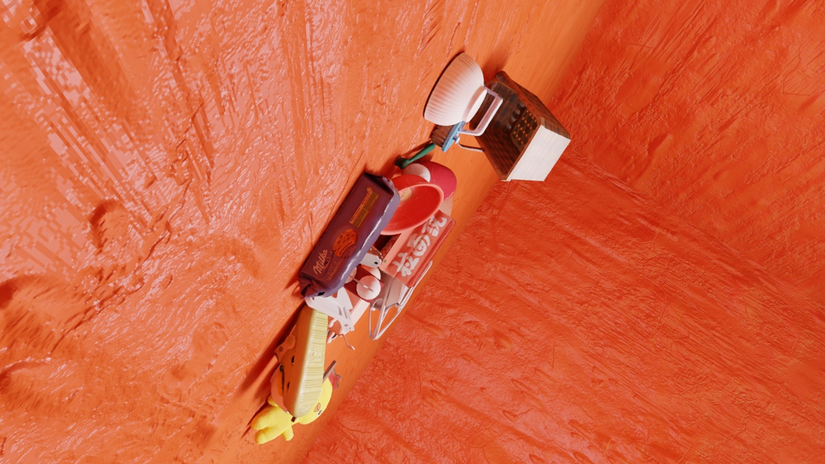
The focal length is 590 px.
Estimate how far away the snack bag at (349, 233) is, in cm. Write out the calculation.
Opposite edges: (387, 178), (310, 297)
True size across the view ≈ 20.4 cm
Size in pixels = √((387 - 310)² + (297 - 178)²) = 142 px
Distance = focal length · true size / size in pixels = 590 · 20.4 / 142 = 84.8 cm
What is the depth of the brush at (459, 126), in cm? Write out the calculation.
Opposite edges: (495, 91), (443, 152)
True size across the view ≈ 14.2 cm
Size in pixels = √((495 - 443)² + (152 - 91)²) = 80 px
Distance = focal length · true size / size in pixels = 590 · 14.2 / 80 = 104.7 cm
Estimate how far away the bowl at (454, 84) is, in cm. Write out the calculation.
Opposite edges: (472, 58), (434, 123)
True size across the view ≈ 11.9 cm
Size in pixels = √((472 - 434)² + (123 - 58)²) = 75 px
Distance = focal length · true size / size in pixels = 590 · 11.9 / 75 = 93.6 cm
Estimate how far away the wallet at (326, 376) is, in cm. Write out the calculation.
Opposite edges: (335, 361), (294, 420)
True size across the view ≈ 14.0 cm
Size in pixels = √((335 - 294)² + (420 - 361)²) = 72 px
Distance = focal length · true size / size in pixels = 590 · 14.0 / 72 = 114.7 cm
